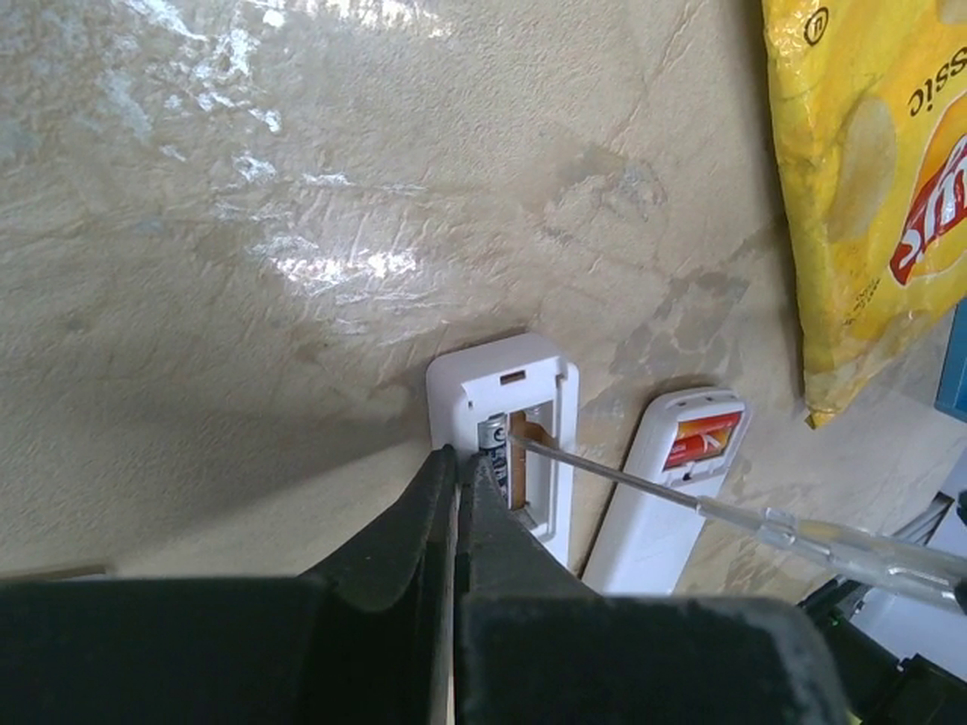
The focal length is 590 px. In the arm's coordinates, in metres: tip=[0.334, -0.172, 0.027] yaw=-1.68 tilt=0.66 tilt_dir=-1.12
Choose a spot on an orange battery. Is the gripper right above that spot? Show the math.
Orange battery: at (517, 458)
Going straight down, the gripper lands at: (428, 432)
Error right in the image ≈ 0.018 m
Error up in the image ≈ -0.005 m
Image right, in the arm's axes = (cos(yaw), sin(yaw)) = (cos(-1.68), sin(-1.68)) = (-0.109, -0.994)
Image up, in the arm's axes = (-sin(yaw), cos(yaw)) = (0.994, -0.109)
Move = error right * image right + error up * image up = 0.018 * (-0.109, -0.994) + (-0.005) * (0.994, -0.109) = (-0.007, -0.017) m
New position = tip + move = (0.334, -0.172) + (-0.007, -0.017) = (0.327, -0.189) m
Distance to move = sqrt((-0.007)^2 + (-0.017)^2) = 0.018 m
Lined up (within 0.02 m)? 0.018 < 0.02, so yes
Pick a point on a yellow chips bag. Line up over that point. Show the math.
Yellow chips bag: at (869, 212)
Going straight down, the gripper lands at: (428, 432)
Error right in the image ≈ 0.171 m
Error up in the image ≈ 0.042 m
Image right, in the arm's axes = (cos(yaw), sin(yaw)) = (cos(-1.68), sin(-1.68)) = (-0.109, -0.994)
Image up, in the arm's axes = (-sin(yaw), cos(yaw)) = (0.994, -0.109)
Move = error right * image right + error up * image up = 0.171 * (-0.109, -0.994) + 0.042 * (0.994, -0.109) = (0.023, -0.175) m
New position = tip + move = (0.334, -0.172) + (0.023, -0.175) = (0.357, -0.347) m
Distance to move = sqrt(0.023^2 + (-0.175)^2) = 0.177 m
Already lined up (within 0.02 m)? 0.177 >= 0.02, so no
